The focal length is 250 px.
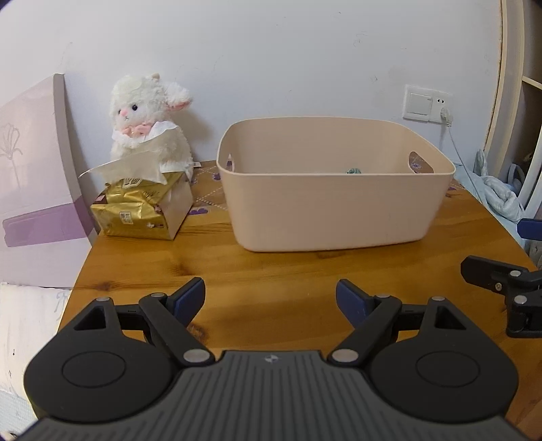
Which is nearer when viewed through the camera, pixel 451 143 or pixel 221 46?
pixel 221 46

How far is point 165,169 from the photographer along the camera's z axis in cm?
40.7

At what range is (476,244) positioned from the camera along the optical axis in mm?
307

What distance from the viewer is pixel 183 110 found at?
1.534 feet

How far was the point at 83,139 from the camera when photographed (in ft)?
1.476

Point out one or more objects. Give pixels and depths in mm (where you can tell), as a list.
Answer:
- gold tissue pack (142,207): 316 mm
- white plush lamb (149,126): 374 mm
- beige plastic bin (332,204): 252 mm
- pale panel (30,163)
- wooden table (271,271): 295 mm

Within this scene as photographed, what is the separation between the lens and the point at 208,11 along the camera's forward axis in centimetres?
34.5

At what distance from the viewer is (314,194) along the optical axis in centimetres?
24.3

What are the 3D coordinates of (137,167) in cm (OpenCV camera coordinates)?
(-18.7, -7.7, 31.1)

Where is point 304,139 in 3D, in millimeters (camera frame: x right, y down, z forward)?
(53, -140, 409)

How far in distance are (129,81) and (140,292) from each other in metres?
0.339

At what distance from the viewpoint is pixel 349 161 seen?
0.435 metres

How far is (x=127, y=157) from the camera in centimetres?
27.9

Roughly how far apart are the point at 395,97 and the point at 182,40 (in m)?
0.489

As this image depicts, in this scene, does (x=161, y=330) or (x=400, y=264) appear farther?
(x=400, y=264)

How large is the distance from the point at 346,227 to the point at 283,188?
0.299 ft

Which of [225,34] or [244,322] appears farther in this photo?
[225,34]

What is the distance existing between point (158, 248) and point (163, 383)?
0.316 metres
